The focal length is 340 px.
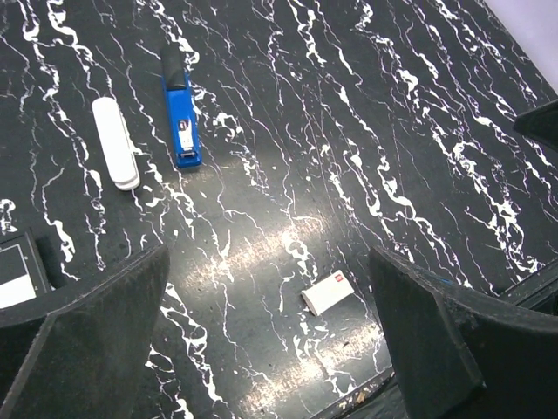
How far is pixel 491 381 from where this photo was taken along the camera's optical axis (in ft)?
0.222

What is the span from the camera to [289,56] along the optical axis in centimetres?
53.2

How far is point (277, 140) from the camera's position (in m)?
0.481

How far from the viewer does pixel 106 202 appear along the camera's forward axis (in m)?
0.416

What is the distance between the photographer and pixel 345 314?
1.381 ft

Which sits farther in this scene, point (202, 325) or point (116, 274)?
point (202, 325)

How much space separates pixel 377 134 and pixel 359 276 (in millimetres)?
216

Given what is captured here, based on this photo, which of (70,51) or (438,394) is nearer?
(438,394)

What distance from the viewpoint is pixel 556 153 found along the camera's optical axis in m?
0.559

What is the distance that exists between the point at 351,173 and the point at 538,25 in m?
0.483

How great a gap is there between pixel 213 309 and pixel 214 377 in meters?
0.073

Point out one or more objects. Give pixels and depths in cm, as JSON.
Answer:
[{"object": "white bar", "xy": [116, 141], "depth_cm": 39.6}, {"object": "small white box", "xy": [327, 293], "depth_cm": 40.6}, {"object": "blue stapler", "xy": [181, 118], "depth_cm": 42.2}]

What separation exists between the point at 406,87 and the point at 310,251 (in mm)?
324

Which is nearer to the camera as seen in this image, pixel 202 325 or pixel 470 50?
pixel 202 325

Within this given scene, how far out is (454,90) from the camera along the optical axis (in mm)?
566

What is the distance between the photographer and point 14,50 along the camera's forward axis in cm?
46.0

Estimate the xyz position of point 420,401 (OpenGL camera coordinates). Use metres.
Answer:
(0.043, -0.055, -0.098)

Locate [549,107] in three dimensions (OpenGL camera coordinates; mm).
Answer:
(187, 70, -227)
